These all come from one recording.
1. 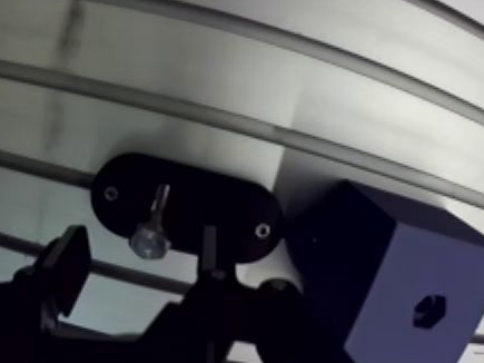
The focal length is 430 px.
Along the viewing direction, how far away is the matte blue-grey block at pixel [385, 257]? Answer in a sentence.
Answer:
From the viewpoint of this photo, the matte blue-grey block at pixel [385, 257] is 170 mm away.
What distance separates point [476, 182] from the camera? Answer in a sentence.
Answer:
The camera is separated from point [476, 182] by 242 mm.
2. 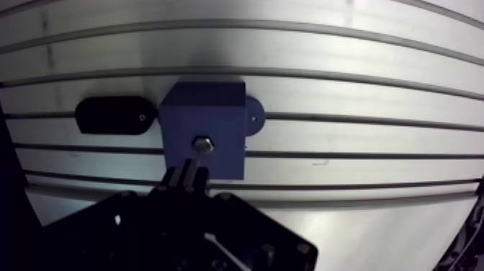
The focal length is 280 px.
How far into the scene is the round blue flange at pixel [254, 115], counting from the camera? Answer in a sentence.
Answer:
The estimated depth of the round blue flange at pixel [254, 115] from the camera is 295 mm.
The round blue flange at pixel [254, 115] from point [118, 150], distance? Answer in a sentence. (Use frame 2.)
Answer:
Measured point to point, the round blue flange at pixel [254, 115] and point [118, 150] are 181 mm apart.
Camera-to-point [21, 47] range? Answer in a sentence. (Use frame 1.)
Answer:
Looking through the camera, point [21, 47] is about 200 mm away.
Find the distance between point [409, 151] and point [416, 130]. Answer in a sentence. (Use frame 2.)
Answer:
distance from point [409, 151] to point [416, 130] is roughly 32 mm
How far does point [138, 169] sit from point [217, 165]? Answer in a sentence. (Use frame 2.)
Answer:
As the crow flies, point [217, 165] to point [138, 169] is 143 mm.
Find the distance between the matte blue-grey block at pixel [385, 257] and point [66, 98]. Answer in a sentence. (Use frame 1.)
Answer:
As the crow flies, the matte blue-grey block at pixel [385, 257] to point [66, 98] is 175 mm.
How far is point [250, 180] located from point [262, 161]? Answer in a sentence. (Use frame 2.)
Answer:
In the real scene, point [250, 180] and point [262, 161] are separated by 31 mm, point to point.
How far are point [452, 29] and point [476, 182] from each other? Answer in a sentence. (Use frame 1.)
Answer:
The distance of point [452, 29] from point [476, 182] is about 96 mm.
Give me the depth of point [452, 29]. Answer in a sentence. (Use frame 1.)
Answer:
Along the camera's viewing axis, point [452, 29] is 217 mm out.
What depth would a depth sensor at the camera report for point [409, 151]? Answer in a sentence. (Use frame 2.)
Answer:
The z-distance from the camera to point [409, 151] is 325 mm.
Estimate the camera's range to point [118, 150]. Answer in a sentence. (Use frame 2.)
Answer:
Seen from the camera, point [118, 150] lies at a depth of 334 mm.
